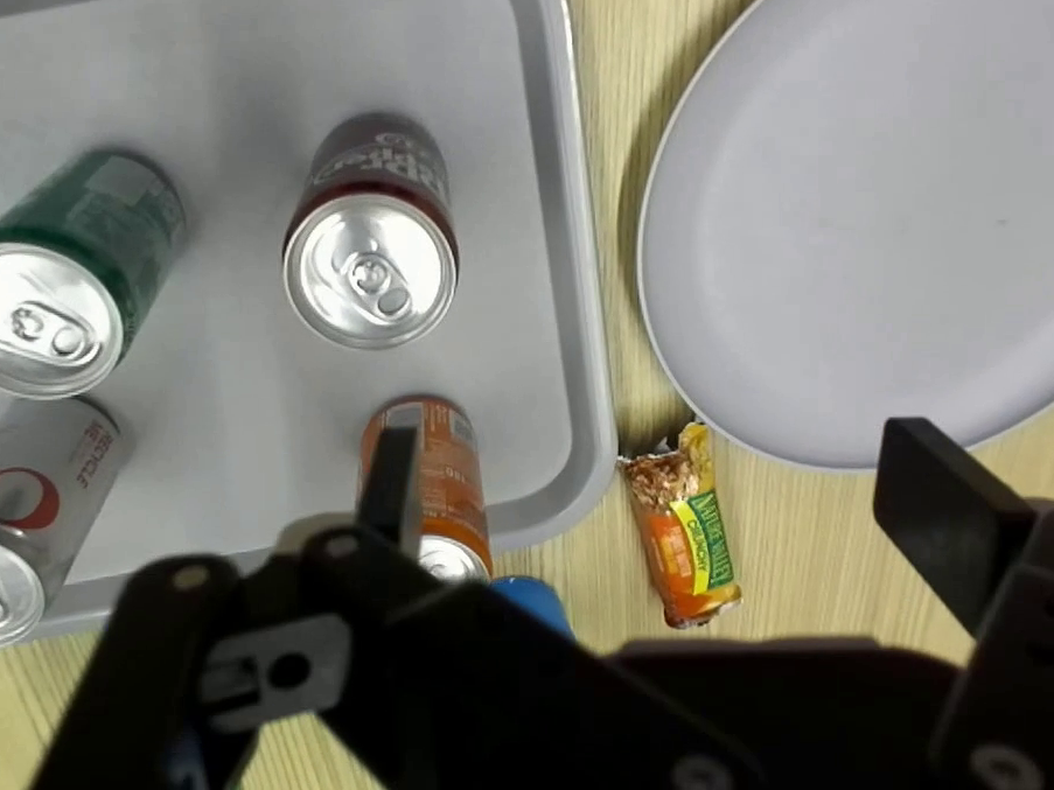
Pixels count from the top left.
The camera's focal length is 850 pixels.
The lid at pixel column 370, row 257 width? Tell me briefly.
=> Just about 2.1 inches.
how far apart the grey plate at pixel column 935, row 169 and the green Sprite can at pixel column 58, row 274
Answer in a sentence.
=> That's roughly 14.1 inches.
Of the two, the orange can at pixel column 453, row 554 and the grey plate at pixel column 935, row 169, which one is farther back? Answer in a sentence.
=> The more distant is the grey plate.
